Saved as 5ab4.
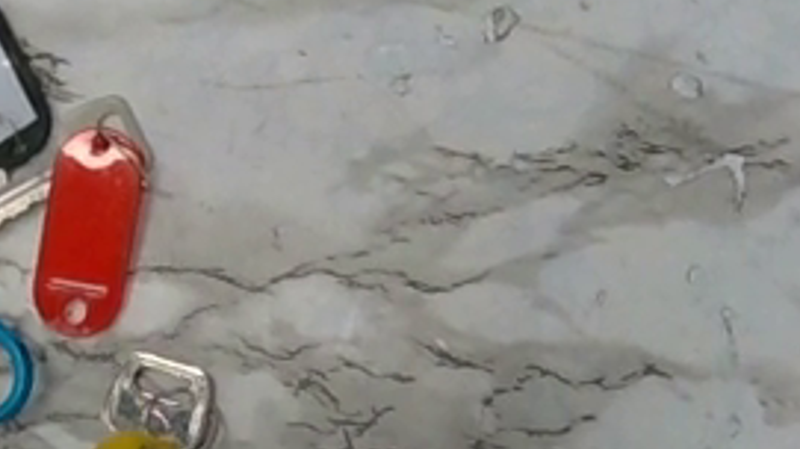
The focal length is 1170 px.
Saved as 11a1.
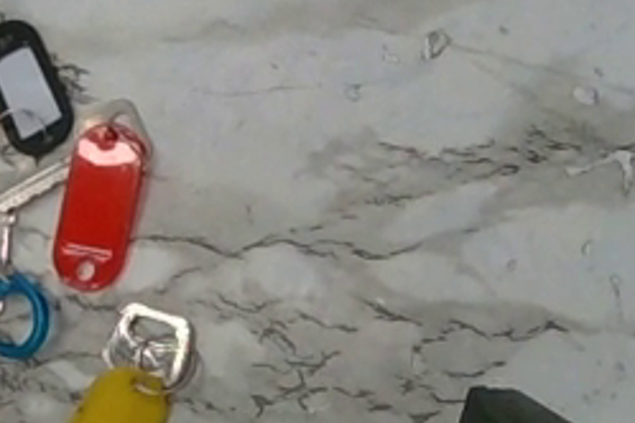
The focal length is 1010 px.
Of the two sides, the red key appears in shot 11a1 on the left.
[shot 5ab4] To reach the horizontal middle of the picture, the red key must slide right.
